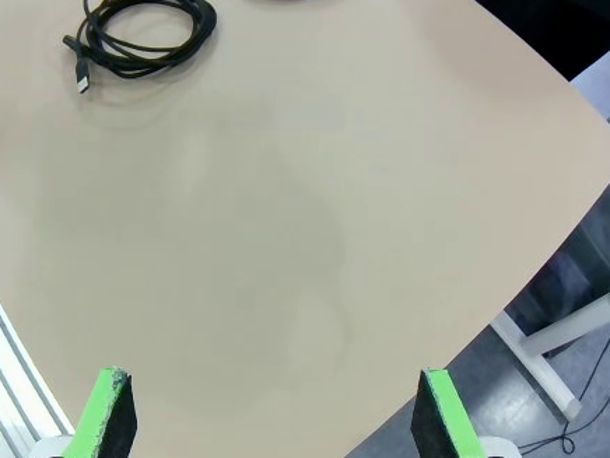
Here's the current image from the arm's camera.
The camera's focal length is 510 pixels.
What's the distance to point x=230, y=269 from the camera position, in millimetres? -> Estimated at 377 millimetres.
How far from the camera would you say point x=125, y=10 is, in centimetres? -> Close to 48.4 centimetres.
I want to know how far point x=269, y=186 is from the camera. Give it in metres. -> About 0.410 metres from the camera.
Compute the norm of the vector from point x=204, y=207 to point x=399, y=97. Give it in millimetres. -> Roughly 214 millimetres in a straight line.
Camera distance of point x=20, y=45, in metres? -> Point x=20, y=45 sits about 0.455 metres away.
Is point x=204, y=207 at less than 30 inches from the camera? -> Yes
